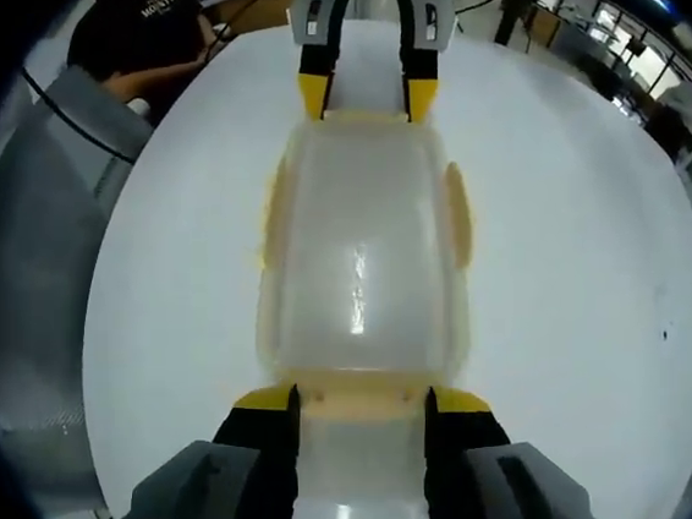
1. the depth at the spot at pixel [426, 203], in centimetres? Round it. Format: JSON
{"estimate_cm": 15}
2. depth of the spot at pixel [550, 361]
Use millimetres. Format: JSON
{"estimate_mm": 115}
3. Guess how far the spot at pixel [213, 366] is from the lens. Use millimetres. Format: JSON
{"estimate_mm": 125}
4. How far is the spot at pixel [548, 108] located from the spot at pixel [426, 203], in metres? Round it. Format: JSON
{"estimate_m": 0.26}
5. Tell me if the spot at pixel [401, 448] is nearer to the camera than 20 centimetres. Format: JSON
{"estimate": true}
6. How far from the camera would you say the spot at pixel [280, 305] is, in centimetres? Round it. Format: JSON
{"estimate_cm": 14}
